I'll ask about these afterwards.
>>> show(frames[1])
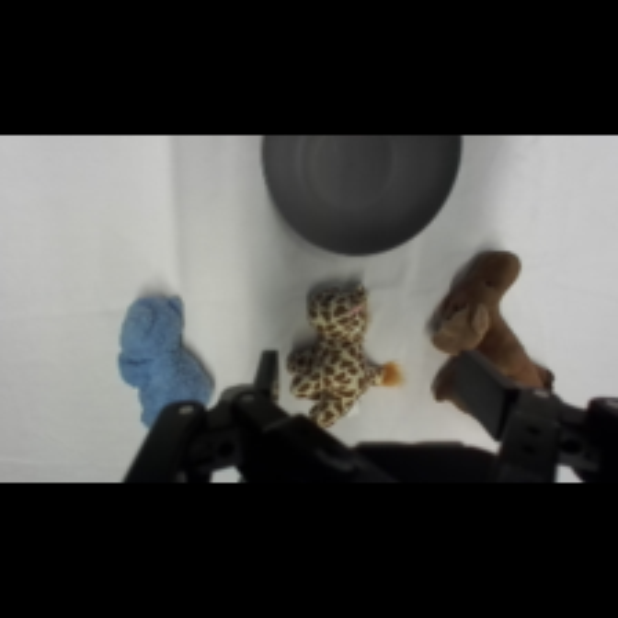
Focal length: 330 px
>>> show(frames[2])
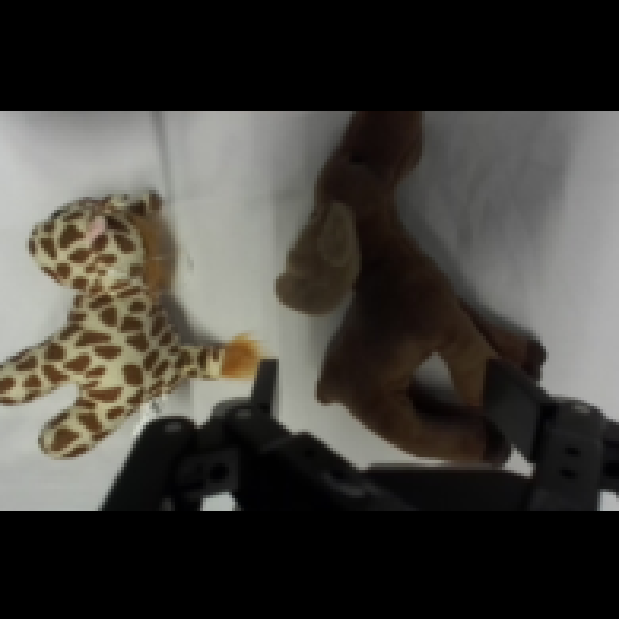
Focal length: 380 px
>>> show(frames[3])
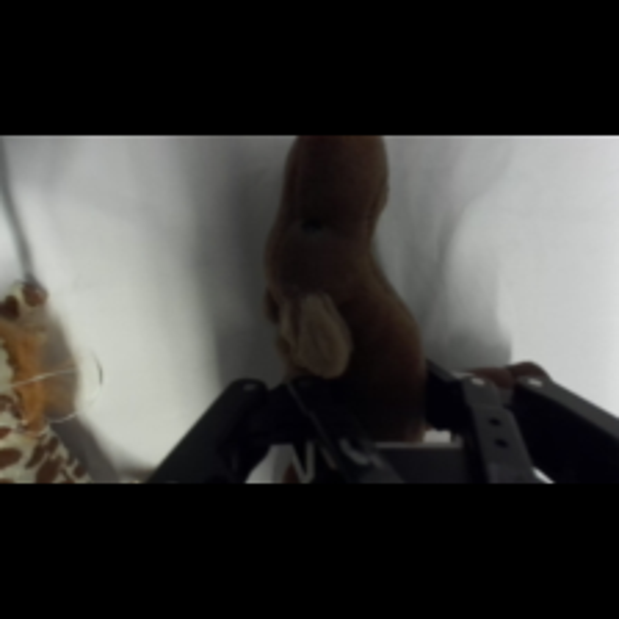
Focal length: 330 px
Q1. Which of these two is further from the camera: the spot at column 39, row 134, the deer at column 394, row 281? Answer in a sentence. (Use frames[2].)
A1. Of the spot at column 39, row 134 and the deer at column 394, row 281, the more remote from the camera is the spot at column 39, row 134.

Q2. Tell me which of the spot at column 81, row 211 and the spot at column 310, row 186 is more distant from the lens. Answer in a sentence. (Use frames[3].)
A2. Seen from the camera, of the spot at column 81, row 211 and the spot at column 310, row 186 the further one is the spot at column 81, row 211.

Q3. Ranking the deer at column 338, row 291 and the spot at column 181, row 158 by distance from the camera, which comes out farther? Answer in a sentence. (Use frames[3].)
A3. As for the deer at column 338, row 291 and the spot at column 181, row 158, the farther away is the spot at column 181, row 158.

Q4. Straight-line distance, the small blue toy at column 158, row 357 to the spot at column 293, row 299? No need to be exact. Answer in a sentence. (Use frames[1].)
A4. In the real scene, the small blue toy at column 158, row 357 and the spot at column 293, row 299 are separated by 162 mm, point to point.

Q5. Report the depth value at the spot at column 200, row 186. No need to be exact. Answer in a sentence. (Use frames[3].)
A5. The estimated depth of the spot at column 200, row 186 from the camera is 147 mm.

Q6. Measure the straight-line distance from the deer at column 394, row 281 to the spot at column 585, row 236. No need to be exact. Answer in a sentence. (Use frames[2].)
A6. As the crow flies, the deer at column 394, row 281 to the spot at column 585, row 236 is 130 mm.

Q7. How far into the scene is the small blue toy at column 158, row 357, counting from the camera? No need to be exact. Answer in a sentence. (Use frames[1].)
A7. From where the picture was taken, the small blue toy at column 158, row 357 is about 363 mm away.

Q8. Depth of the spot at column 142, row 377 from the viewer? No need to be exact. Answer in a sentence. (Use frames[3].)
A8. The range from the camera to the spot at column 142, row 377 is 161 mm.

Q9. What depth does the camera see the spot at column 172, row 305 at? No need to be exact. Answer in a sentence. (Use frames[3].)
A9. The camera's distance to the spot at column 172, row 305 comes out to 156 mm.

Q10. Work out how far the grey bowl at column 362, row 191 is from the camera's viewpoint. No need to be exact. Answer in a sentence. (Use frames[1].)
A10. Measured from the camera, the grey bowl at column 362, row 191 is 353 mm away.

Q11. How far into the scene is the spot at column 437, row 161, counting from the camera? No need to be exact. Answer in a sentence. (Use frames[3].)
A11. From where the picture was taken, the spot at column 437, row 161 is about 156 mm away.

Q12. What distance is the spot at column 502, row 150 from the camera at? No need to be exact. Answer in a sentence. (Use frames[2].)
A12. The camera is separated from the spot at column 502, row 150 by 219 mm.

